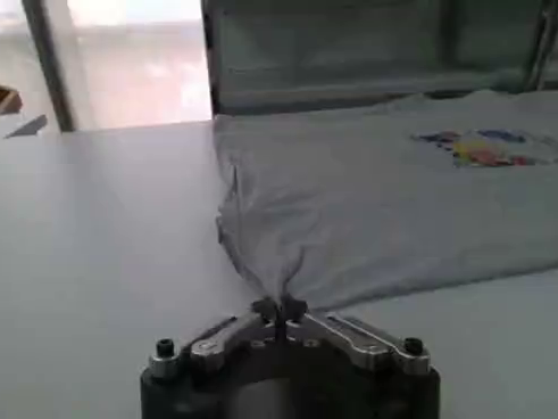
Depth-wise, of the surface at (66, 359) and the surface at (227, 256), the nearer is the surface at (66, 359).
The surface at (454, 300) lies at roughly 23.8 cm from the camera.
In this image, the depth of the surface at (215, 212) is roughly 34.6 cm.
